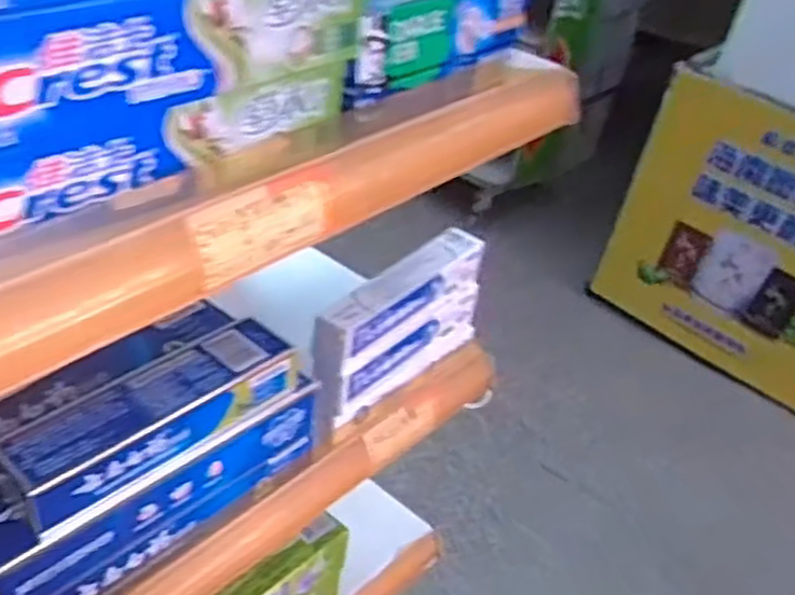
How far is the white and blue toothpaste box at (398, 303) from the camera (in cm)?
60.7
